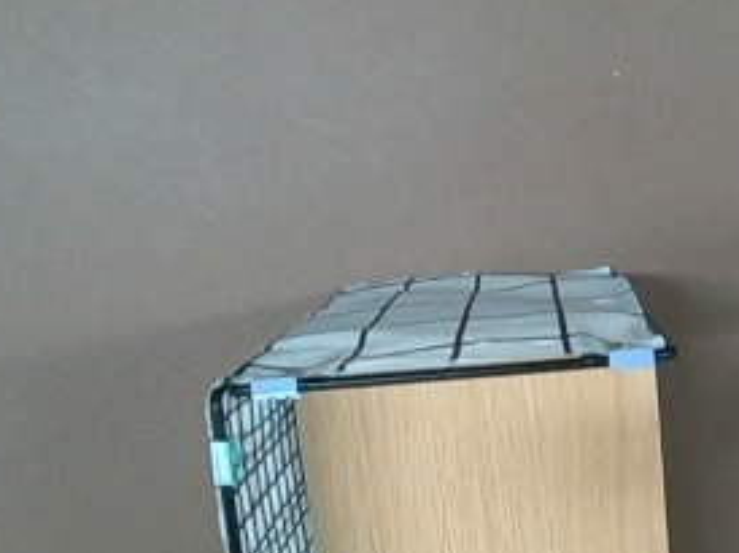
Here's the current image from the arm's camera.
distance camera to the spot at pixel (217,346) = 58 cm
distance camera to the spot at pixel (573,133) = 54 cm
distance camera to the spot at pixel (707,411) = 54 cm
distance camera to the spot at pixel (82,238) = 59 cm
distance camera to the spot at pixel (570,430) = 38 cm
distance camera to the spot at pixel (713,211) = 53 cm
